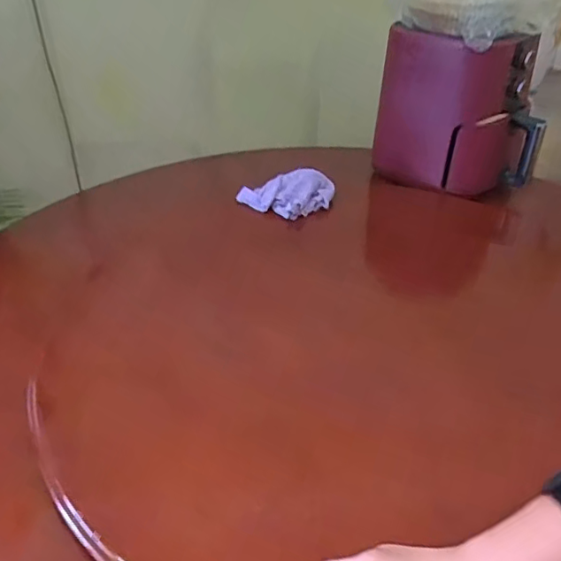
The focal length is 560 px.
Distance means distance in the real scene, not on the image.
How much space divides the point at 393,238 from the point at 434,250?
8.2 cm

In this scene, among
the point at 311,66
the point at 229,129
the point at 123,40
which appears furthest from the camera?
the point at 229,129

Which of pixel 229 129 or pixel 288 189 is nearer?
pixel 288 189

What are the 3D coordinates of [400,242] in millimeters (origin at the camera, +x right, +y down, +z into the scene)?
(232, -73, 1075)

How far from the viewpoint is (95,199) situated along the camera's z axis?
1248mm

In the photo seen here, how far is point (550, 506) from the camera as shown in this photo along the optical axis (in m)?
0.361

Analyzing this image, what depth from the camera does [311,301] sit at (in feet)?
2.625

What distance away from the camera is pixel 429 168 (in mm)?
1329

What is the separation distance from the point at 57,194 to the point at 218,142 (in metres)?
0.495

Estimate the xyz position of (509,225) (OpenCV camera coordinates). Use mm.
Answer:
(424, -103, 1031)

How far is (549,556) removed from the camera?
350mm

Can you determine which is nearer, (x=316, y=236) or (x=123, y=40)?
(x=316, y=236)

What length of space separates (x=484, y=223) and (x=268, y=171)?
0.468 m

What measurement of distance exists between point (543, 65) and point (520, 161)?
0.598 m

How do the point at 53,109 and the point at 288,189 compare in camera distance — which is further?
the point at 53,109

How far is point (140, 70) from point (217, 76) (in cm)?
23.3

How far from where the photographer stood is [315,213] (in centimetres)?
101.4

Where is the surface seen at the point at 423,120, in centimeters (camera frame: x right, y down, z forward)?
(30.2, -33.8, 116.6)

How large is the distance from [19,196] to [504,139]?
4.054 feet

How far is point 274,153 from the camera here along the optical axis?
1.270m

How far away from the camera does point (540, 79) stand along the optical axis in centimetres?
154.5

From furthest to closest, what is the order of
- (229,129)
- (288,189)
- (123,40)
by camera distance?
1. (229,129)
2. (123,40)
3. (288,189)

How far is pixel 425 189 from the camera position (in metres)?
1.051
